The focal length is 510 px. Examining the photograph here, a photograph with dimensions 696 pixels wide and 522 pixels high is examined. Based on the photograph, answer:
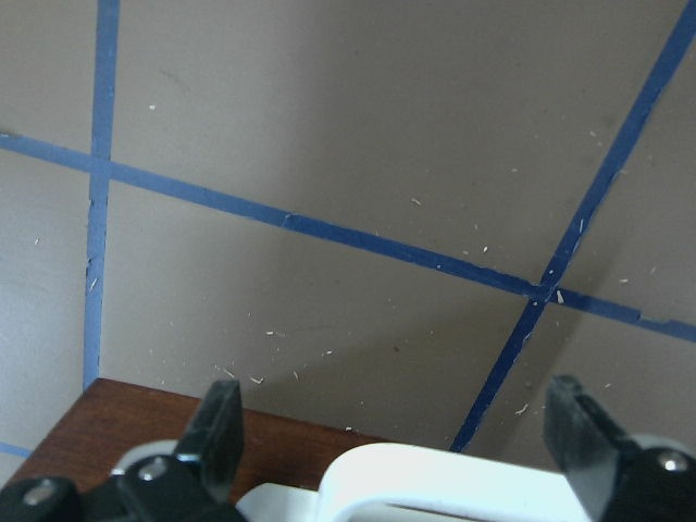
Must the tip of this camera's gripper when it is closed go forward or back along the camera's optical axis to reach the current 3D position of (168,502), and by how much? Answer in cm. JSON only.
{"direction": "back", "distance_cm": 7.6}

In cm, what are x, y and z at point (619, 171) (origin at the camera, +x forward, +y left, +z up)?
(23.8, -12.3, 4.1)

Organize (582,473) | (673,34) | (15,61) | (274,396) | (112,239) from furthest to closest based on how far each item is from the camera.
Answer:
(274,396) → (112,239) → (15,61) → (673,34) → (582,473)

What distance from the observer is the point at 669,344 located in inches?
10.96

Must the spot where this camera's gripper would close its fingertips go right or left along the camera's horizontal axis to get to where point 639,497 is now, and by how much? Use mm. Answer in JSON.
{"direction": "right", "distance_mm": 33}

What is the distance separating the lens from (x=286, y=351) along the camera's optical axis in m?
0.302

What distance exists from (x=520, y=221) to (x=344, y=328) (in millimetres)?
113

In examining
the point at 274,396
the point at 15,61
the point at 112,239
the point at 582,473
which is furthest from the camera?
the point at 274,396

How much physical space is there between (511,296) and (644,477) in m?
0.186

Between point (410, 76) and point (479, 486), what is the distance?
170 millimetres

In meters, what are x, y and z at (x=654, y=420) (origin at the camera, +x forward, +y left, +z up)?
(0.303, -0.178, -0.096)

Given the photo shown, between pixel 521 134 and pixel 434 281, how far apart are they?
0.086 meters

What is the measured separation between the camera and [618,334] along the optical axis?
0.913 feet

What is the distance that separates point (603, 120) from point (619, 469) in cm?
17.6

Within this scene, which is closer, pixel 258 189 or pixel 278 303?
pixel 258 189

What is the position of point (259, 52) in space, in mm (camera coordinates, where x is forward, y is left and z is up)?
(227, 43, 93)

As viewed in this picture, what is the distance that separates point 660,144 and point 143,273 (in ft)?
0.889

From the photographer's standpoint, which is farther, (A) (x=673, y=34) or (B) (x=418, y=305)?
(B) (x=418, y=305)

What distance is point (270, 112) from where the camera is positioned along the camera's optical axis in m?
0.239

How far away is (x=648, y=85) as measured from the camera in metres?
0.220

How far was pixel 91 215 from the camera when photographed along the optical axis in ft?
0.891

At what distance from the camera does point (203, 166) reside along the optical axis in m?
0.254

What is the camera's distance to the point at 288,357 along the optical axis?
11.95 inches

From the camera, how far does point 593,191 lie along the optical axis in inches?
9.58

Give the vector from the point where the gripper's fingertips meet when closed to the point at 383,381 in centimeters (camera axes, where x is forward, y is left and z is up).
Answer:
(14.7, -0.5, -3.4)

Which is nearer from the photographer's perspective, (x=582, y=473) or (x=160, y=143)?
(x=582, y=473)

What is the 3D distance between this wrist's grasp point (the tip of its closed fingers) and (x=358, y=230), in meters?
0.117
